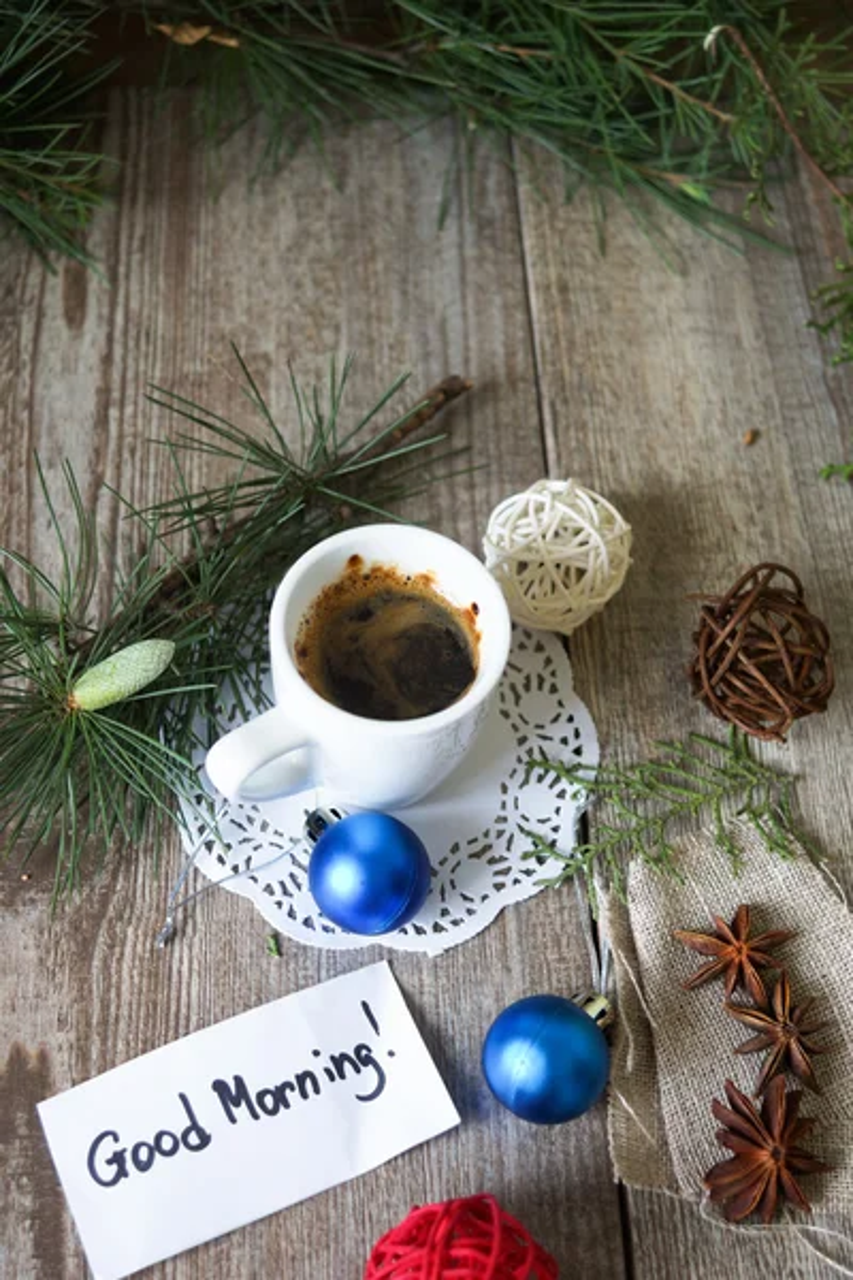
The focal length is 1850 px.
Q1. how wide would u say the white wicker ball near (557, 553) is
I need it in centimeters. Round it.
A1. 5

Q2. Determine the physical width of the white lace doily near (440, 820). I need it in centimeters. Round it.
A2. 12

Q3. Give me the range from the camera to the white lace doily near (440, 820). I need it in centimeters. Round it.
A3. 59

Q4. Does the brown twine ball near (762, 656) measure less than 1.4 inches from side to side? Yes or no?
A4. no

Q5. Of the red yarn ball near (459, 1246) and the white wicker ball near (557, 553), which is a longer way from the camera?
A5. white wicker ball

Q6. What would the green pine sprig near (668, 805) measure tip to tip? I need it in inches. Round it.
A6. 3

